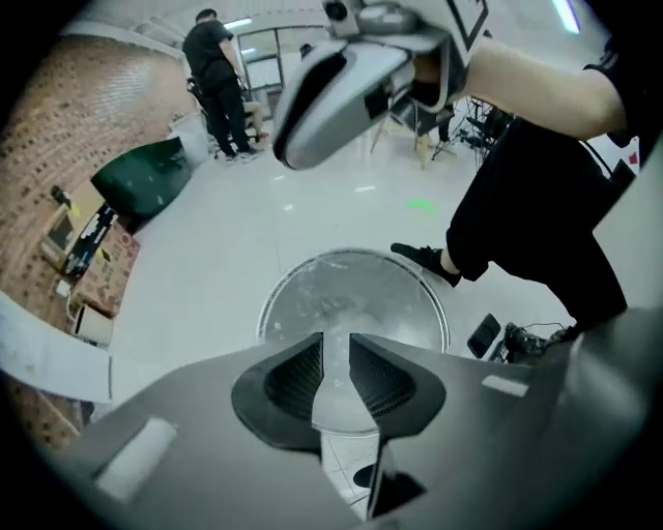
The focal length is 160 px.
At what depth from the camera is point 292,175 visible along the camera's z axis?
39.92 inches

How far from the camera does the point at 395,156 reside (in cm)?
115.6

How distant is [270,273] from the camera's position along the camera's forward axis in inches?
22.73

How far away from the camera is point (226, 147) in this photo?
1.221 m

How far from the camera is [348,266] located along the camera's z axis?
244 millimetres

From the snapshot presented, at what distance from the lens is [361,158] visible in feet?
3.692

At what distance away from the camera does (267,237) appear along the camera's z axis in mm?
684

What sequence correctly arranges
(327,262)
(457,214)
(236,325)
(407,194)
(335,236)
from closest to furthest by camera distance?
1. (327,262)
2. (457,214)
3. (236,325)
4. (335,236)
5. (407,194)

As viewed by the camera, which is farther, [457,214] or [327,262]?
[457,214]

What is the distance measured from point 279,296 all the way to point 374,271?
14.8cm

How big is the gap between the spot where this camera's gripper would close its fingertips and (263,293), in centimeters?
50.1

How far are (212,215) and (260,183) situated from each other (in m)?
0.395

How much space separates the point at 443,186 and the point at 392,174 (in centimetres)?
37.2

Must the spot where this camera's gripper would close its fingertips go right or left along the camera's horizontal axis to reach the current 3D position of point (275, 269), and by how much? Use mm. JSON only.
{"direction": "left", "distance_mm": 236}

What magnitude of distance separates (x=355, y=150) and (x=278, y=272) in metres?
1.315

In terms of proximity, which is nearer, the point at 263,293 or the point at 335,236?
the point at 263,293

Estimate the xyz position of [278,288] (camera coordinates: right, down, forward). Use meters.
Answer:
(-0.078, 0.039, 0.211)

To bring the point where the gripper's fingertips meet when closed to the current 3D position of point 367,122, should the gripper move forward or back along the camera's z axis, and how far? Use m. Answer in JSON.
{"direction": "back", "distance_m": 0.022}

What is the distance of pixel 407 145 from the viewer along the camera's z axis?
1.366 metres

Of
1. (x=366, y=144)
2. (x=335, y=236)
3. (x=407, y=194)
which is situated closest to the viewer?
(x=335, y=236)

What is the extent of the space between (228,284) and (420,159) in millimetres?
1636

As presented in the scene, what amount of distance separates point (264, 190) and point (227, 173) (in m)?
0.722

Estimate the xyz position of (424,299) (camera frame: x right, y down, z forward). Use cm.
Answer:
(13.1, 5.7, 20.4)

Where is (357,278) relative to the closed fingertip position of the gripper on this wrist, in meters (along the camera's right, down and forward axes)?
(0.031, -0.024, 0.137)

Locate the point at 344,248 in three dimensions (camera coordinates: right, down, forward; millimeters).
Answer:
(17, -18, 245)

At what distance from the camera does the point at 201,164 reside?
158.2 centimetres

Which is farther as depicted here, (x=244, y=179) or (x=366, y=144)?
(x=366, y=144)
